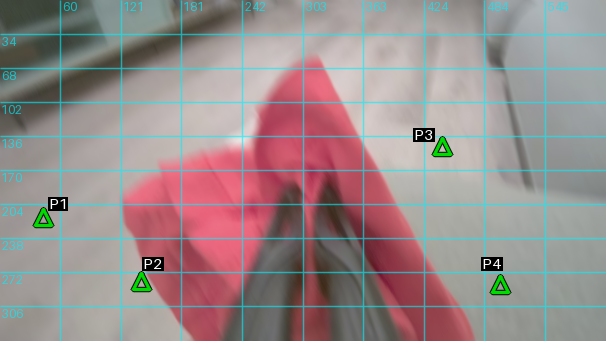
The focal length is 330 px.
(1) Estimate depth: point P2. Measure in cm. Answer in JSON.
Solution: {"answer_cm": 72.2}
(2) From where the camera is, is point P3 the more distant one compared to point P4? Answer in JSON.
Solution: {"answer": true}
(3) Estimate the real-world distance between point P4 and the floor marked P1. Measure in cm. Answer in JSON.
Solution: {"answer_cm": 108.6}
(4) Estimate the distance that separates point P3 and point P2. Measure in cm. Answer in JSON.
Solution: {"answer_cm": 92.5}
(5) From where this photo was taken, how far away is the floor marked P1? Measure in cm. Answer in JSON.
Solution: {"answer_cm": 90.4}
